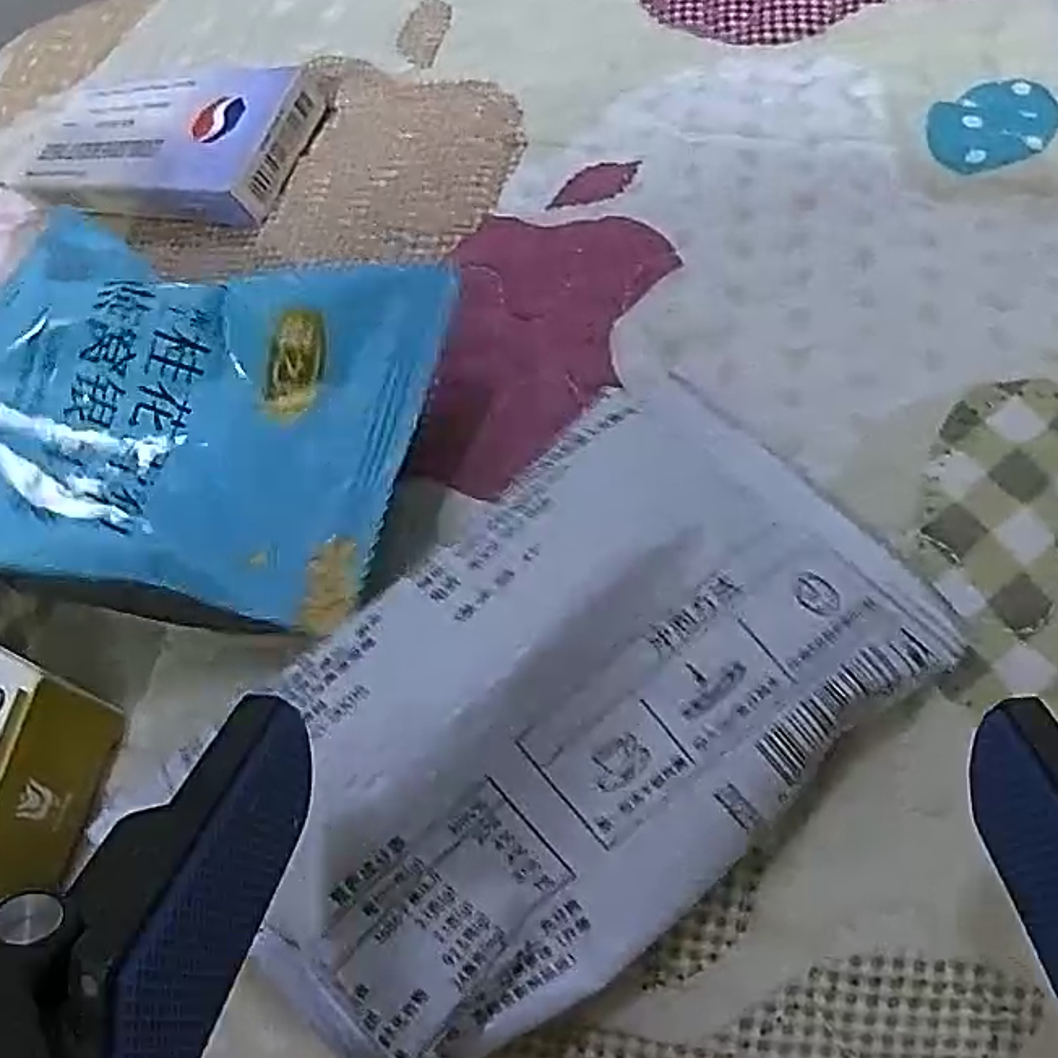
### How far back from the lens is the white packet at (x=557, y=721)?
Roughly 5.6 inches.

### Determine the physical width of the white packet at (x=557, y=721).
It measures about 2.6 inches.

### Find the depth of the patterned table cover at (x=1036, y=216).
That's 7.5 inches.

